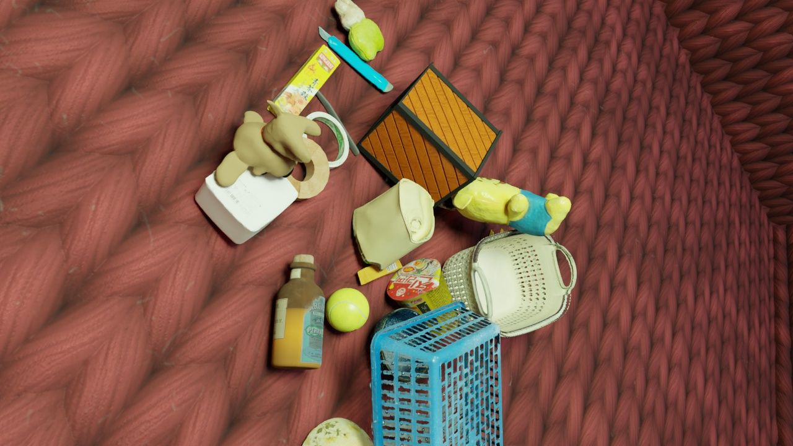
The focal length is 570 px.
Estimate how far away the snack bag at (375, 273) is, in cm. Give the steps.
Opposite edges: (357, 278), (400, 261)
Actual size ≈ 7.6 cm
Apparent size = √((400 − 357)² + (278 − 261)²) = 46 px
Depth = focal length × actual size / apparent size = 570 × 7.6 / 46 = 94.2 cm
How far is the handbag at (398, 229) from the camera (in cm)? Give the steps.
Opposite edges: (358, 248), (433, 200)
Actual size ≈ 14.3 cm
Apparent size = √((433 − 358)² + (248 − 200)²) = 89 px
Depth = focal length × actual size / apparent size = 570 × 14.3 / 89 = 91.6 cm
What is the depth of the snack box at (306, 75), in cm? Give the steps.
Opposite edges: (331, 50), (282, 110)
Actual size ≈ 12.3 cm
Apparent size = √((331 − 282)² + (110 − 50)²) = 77 px
Depth = focal length × actual size / apparent size = 570 × 12.3 / 77 = 91.1 cm
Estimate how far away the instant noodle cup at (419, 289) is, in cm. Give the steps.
Opposite edges: (387, 295), (443, 275)
Actual size ≈ 10.1 cm
Apparent size = √((443 − 387)² + (295 − 275)²) = 59 px
Depth = focal length × actual size / apparent size = 570 × 10.1 / 59 = 97.6 cm
